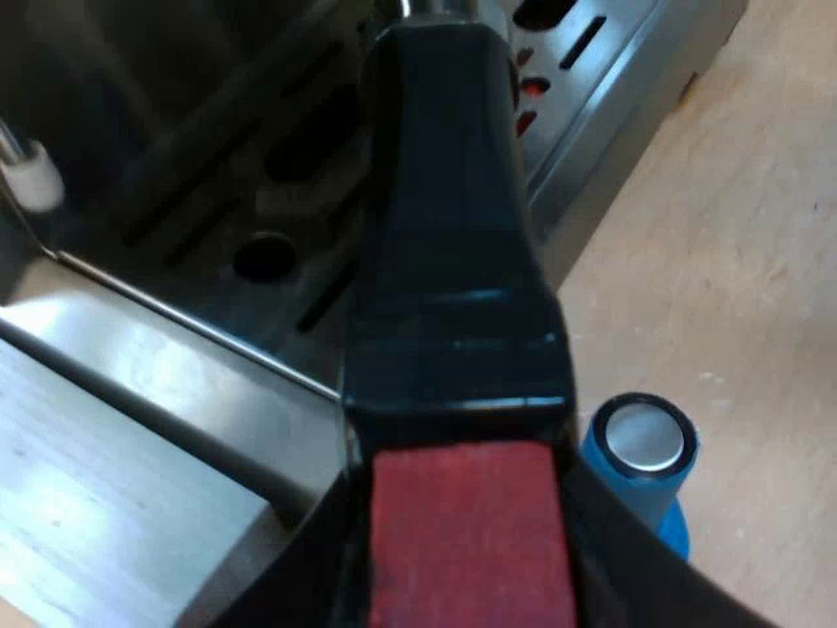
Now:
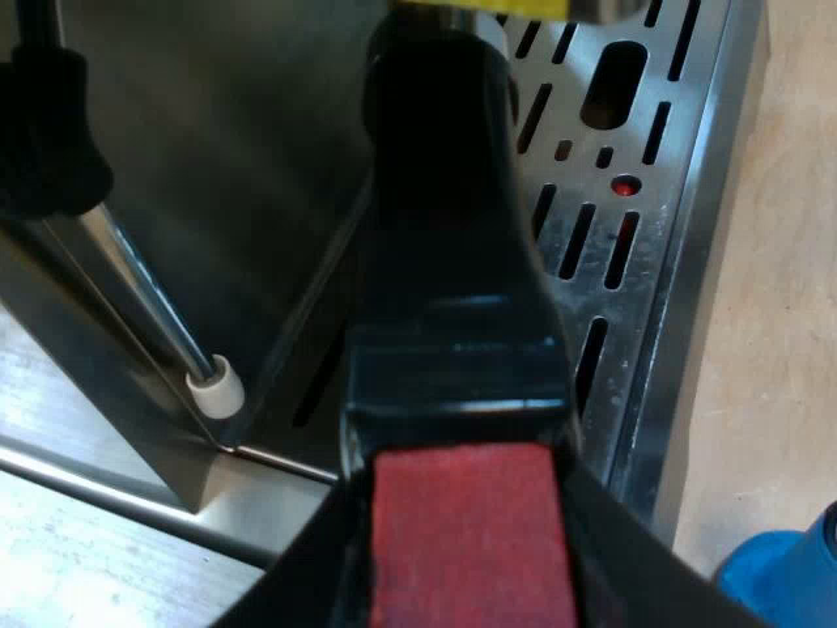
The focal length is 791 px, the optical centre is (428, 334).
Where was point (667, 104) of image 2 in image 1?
[602, 19]
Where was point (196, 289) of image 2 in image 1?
[24, 69]
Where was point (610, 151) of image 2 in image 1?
[530, 51]
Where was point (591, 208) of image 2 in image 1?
hidden
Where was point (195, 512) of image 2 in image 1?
[7, 306]
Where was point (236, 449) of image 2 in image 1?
[57, 254]
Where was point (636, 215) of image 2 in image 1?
[533, 114]
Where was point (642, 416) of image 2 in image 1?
hidden
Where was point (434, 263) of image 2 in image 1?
moved
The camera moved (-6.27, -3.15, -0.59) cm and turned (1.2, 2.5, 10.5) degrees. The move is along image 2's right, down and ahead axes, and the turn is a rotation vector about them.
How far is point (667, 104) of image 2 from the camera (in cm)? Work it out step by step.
Same point in image 1: (602, 19)
Lens distortion: small
Without the rotation = (602, 19) rotated by (-1.2, -2.5, -10.5) degrees = (507, 17)
Disparity in x = 507 − 667 = -160 px
Pixels from centre = 507 − 428 = 79 px
Depth = (focal length × move right − pixels from centre × move ahead) / disparity = (791 × (-6.27) − 79 × (-0.59)) / (-160) = (-4959.57 − (-46.61)) / (-160) = -4912.96 / (-160) = 30.7 cm
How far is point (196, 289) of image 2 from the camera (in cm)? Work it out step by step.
Same point in image 1: (24, 69)
Lens distortion: small
Without the rotation = (24, 69) rotated by (-1.2, -2.5, -10.5) degrees = (-59, 163)
Disparity in x = -59 − 196 = -255 px
Pixels from centre = -59 − 428 = -487 px
Depth = (focal length × move right − pixels from centre × move ahead) / disparity = (791 × (-6.27) − (-487) × (-0.59)) / (-255) = (-4959.57 − 287.33) / (-255) = -5246.9 / (-255) = 20.6 cm
